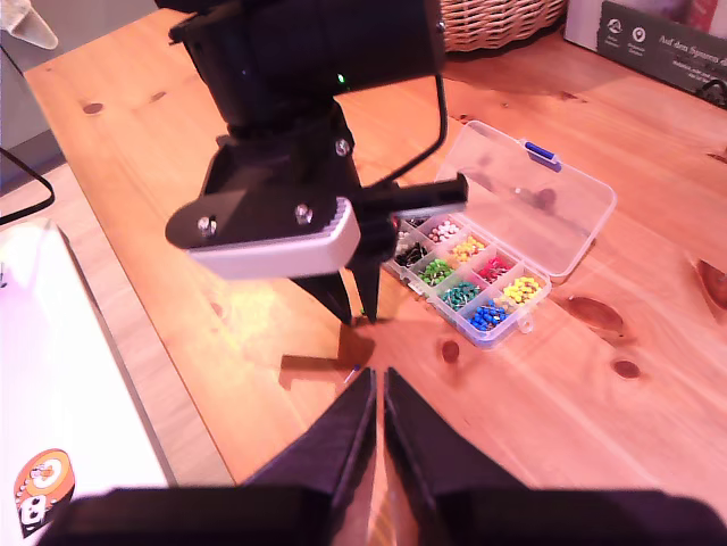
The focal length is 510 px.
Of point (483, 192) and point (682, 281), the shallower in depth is point (682, 281).
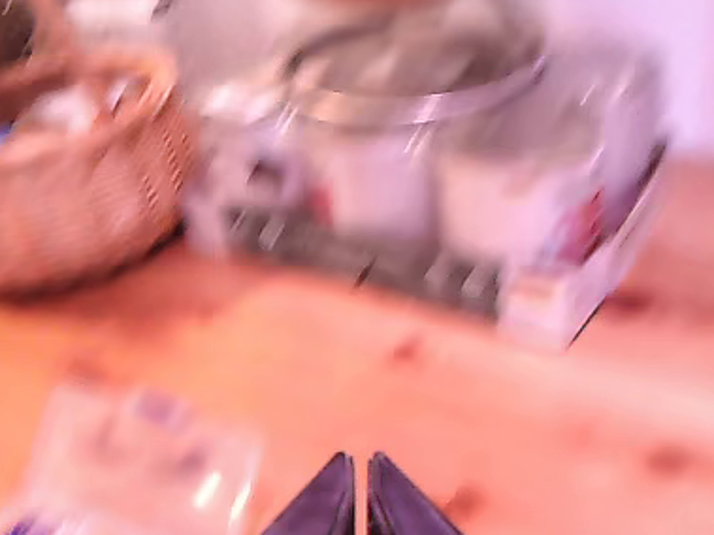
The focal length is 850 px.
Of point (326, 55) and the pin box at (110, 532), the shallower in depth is the pin box at (110, 532).
